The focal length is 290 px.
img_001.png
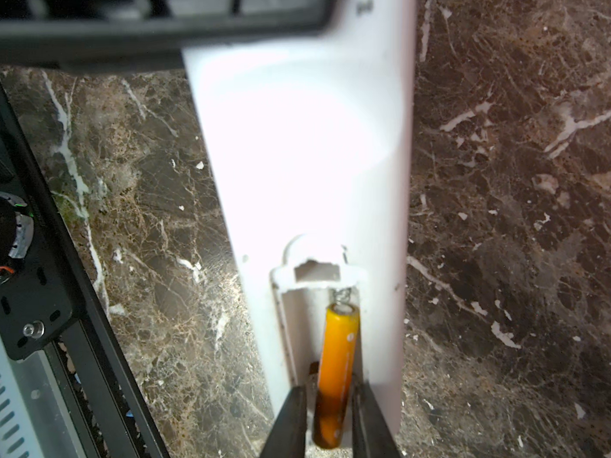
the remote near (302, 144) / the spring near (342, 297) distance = 41 mm
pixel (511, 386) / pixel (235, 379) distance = 191 mm
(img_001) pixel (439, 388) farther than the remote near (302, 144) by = 122 mm
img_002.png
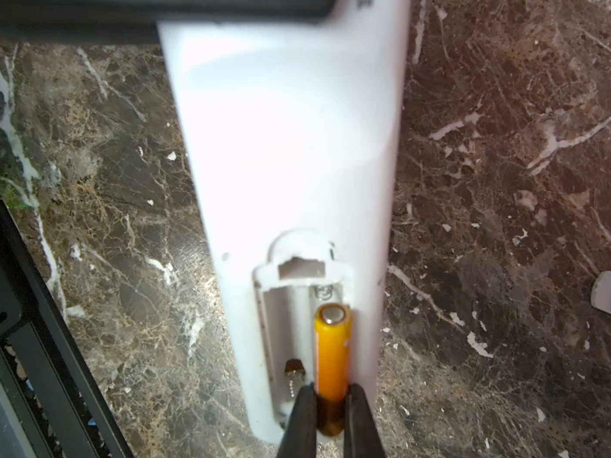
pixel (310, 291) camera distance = 84 mm
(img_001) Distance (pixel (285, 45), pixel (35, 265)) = 315 mm
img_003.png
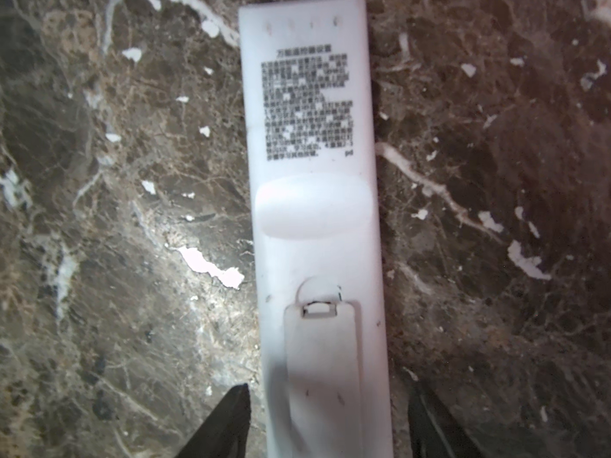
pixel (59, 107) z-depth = 140 mm
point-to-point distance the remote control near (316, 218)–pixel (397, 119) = 55 mm
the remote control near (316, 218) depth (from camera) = 107 mm
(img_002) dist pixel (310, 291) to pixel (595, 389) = 232 mm
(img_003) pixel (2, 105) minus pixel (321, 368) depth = 39 mm
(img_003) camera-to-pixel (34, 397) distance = 141 mm
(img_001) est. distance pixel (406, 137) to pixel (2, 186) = 371 mm
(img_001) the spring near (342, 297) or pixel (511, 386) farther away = pixel (511, 386)
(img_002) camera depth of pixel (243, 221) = 70 mm
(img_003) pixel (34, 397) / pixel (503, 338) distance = 210 mm
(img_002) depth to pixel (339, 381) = 80 mm
